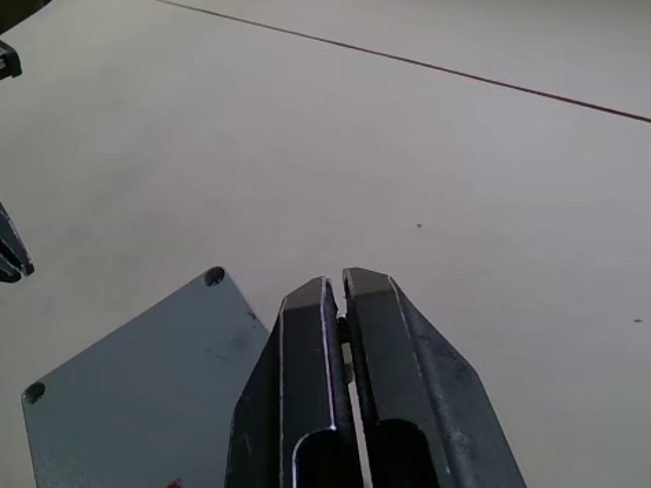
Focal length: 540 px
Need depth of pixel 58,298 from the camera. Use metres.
0.248 m
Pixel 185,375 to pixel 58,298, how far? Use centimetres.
13.4 cm
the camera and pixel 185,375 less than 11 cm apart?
no
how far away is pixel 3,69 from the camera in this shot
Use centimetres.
20.0 cm
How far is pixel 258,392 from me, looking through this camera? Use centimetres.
7.0 cm
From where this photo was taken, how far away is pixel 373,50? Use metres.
0.331 m
